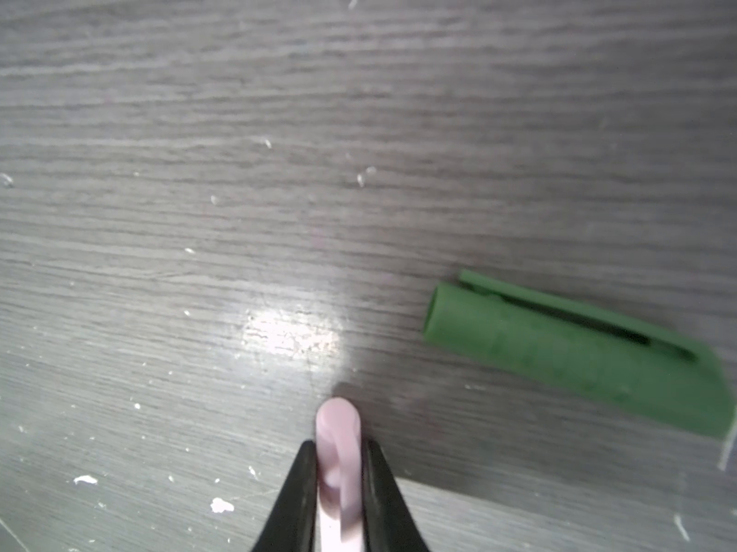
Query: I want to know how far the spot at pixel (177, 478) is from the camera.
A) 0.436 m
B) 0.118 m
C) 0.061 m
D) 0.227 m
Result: B
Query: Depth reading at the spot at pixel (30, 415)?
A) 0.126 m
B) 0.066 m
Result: A
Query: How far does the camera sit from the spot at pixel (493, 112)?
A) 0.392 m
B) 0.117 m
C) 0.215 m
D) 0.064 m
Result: D
